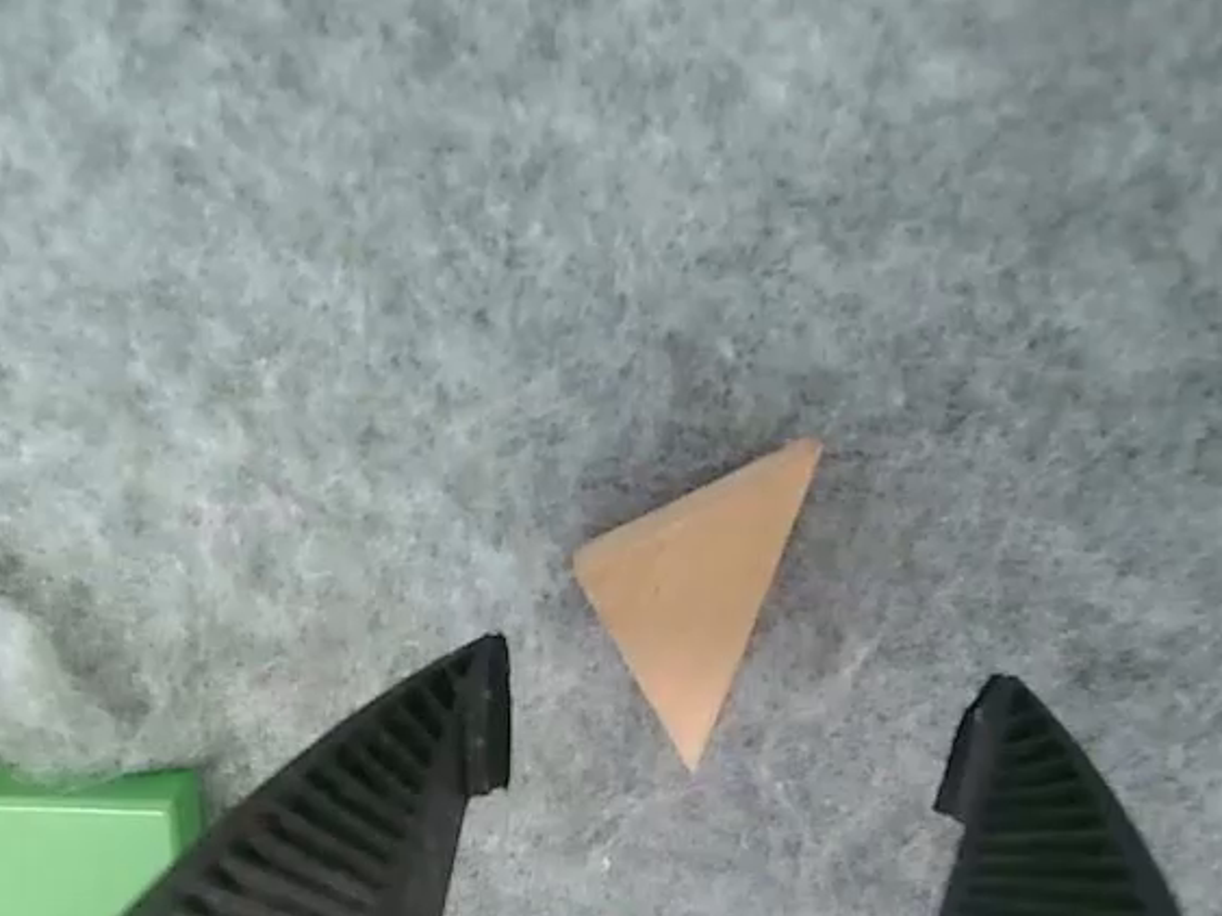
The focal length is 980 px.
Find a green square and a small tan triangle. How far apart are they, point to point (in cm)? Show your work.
Green square: pixel (48, 854), depth ≈ 13.4 cm
Small tan triangle: pixel (702, 569), depth ≈ 12.4 cm
Gap in the image plane ≈ 9.6 cm
Depth gap = 13.4 - 12.4 = 1.0 cm
Total distance = √(gap in the image plane² + depth gap²) = √(9.6² + 1.0²) = 9.7 cm
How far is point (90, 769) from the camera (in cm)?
13.7
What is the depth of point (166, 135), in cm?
11.5
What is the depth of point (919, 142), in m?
0.118
